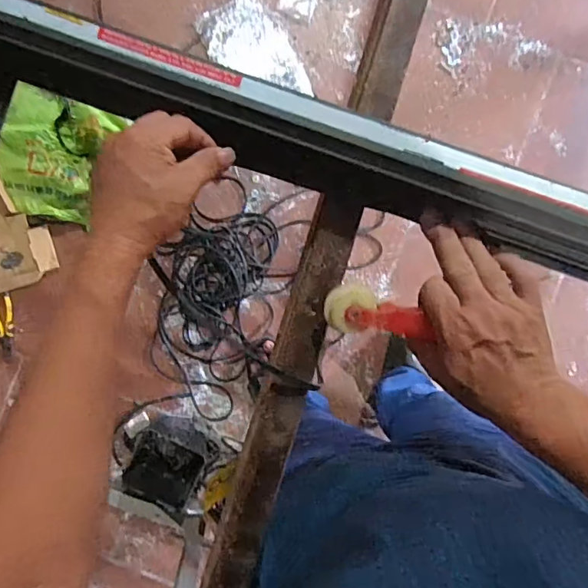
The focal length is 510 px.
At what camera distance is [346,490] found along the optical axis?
0.44m

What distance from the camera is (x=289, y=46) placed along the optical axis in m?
1.25

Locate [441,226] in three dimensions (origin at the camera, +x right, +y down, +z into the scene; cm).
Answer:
(12.0, -5.8, 44.1)

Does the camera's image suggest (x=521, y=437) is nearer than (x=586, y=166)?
Yes

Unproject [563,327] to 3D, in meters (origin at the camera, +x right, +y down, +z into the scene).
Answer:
(0.663, 0.080, 1.363)

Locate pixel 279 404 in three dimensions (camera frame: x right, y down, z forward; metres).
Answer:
(-0.015, 0.100, 0.466)

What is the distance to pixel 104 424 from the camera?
0.33 meters

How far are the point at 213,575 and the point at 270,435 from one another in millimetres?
136

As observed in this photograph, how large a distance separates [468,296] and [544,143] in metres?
1.09

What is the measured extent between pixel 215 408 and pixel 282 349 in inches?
34.24

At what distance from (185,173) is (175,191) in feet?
0.06

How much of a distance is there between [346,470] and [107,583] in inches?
42.61

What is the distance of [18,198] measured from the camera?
1.17 metres

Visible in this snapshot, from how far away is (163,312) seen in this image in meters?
1.26

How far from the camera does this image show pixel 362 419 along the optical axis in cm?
132.5

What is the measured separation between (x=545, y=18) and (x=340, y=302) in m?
1.26

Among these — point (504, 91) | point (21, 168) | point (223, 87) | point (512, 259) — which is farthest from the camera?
point (504, 91)

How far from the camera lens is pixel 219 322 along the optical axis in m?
1.27

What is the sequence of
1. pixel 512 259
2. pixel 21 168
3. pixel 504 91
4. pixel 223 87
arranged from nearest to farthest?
pixel 223 87, pixel 512 259, pixel 21 168, pixel 504 91

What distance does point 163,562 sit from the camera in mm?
1275

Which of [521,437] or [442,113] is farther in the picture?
[442,113]

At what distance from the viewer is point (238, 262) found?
4.149 feet

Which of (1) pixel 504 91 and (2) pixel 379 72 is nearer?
(2) pixel 379 72
